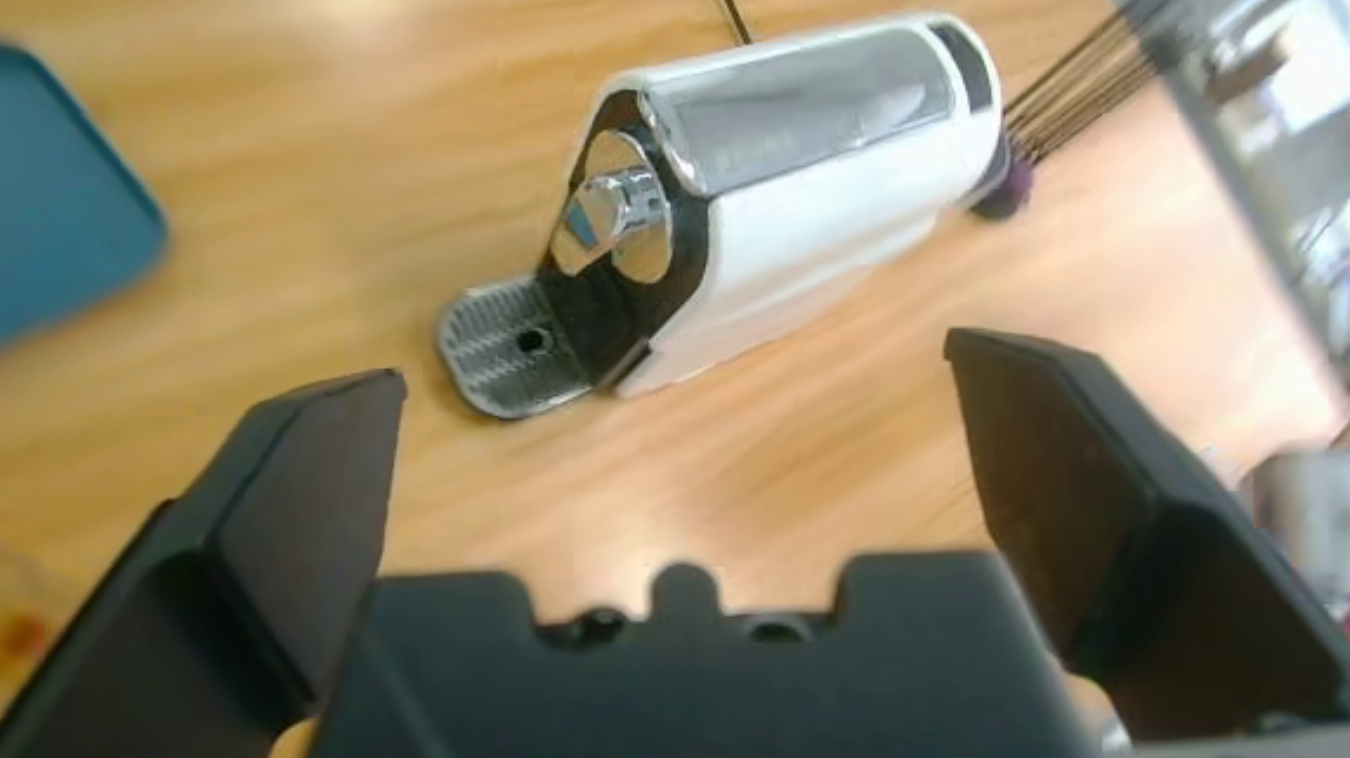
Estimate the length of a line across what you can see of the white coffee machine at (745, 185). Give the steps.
Physical span ≈ 32.1 cm
Edge pixels: (443, 319), (997, 74)
Span in pixels = √((997 − 443)² + (319 − 74)²) = 606 px
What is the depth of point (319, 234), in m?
0.418
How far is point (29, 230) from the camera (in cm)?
35.8
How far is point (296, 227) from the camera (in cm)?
41.3
